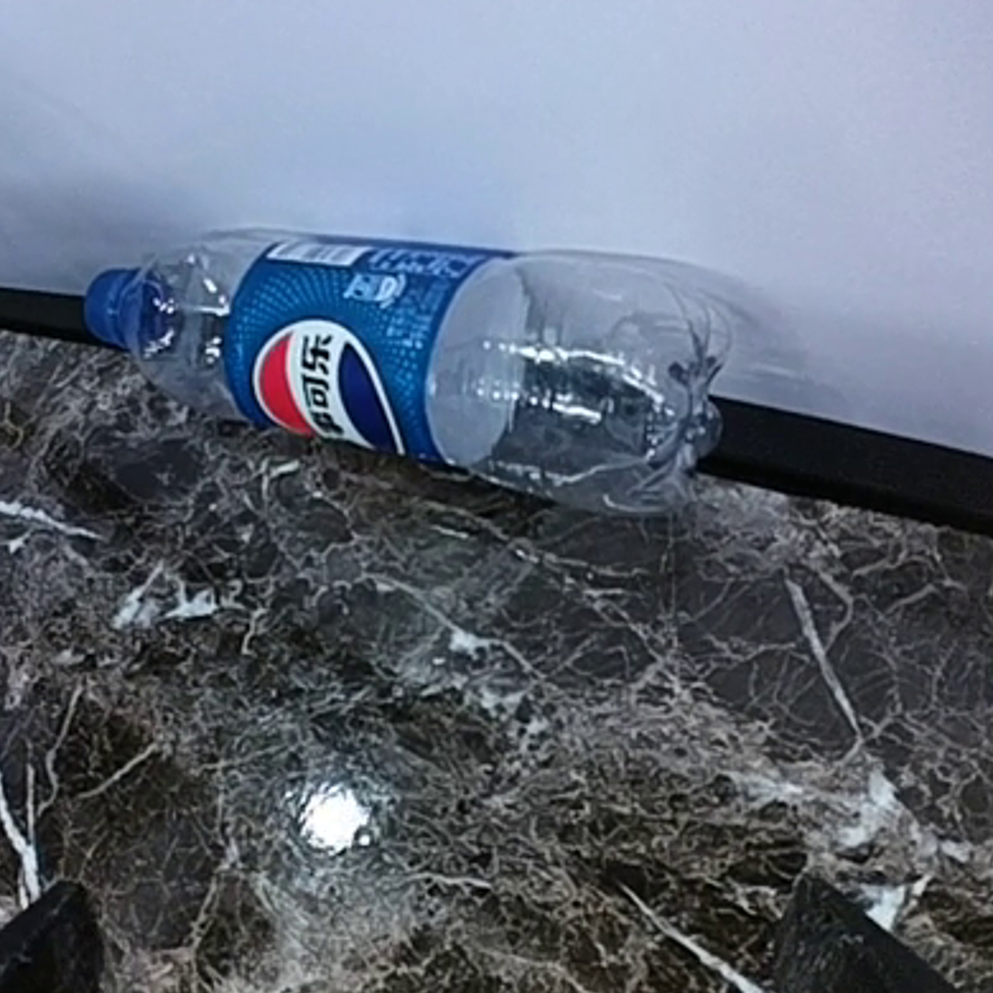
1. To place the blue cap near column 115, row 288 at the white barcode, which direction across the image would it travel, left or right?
right
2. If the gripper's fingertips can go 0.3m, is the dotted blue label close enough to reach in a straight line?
yep
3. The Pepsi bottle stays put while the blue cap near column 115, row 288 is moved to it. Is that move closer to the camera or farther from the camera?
closer
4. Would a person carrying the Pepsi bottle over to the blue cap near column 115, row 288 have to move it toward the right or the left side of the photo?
left
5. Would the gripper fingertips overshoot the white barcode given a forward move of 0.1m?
nope
